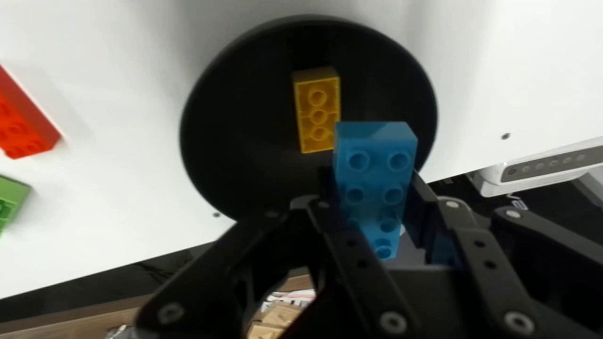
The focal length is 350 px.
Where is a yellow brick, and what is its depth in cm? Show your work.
Position in the image: (319, 117)
Edges: (315, 68), (323, 151)
Size in pixels = sqrt((323 - 315)^2 + (151 - 68)^2) = 83 px
Physical size ≈ 6.2 cm
Distance from the camera = focal length * physical size / size in pixels = 350 * 6.2 / 83 = 26.1 cm
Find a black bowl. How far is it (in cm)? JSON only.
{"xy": [235, 117], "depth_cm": 26.2}
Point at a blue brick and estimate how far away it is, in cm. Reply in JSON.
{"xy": [372, 174], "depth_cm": 14.5}
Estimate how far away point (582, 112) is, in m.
0.322
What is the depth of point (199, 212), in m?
0.339
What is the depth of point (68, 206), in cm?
31.4
